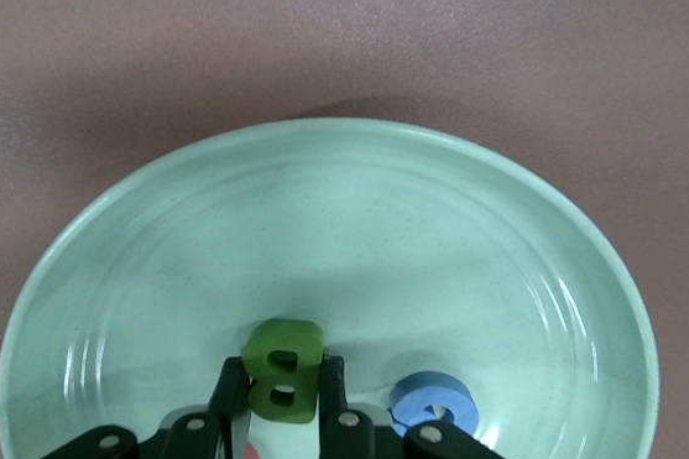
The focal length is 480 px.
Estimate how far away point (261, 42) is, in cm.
13.6
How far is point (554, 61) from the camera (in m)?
0.14
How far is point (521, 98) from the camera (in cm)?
14.1
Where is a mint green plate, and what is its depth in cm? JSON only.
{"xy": [431, 255], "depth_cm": 15.1}
